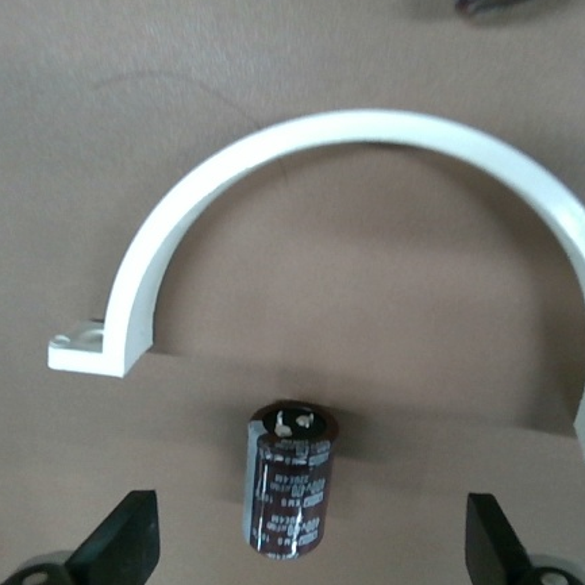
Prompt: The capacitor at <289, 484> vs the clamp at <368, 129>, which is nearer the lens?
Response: clamp

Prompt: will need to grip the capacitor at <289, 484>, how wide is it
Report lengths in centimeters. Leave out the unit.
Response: 2.7

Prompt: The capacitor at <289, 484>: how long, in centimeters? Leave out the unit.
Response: 5.4

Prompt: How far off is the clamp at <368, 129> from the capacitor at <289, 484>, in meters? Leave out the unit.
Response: 0.110

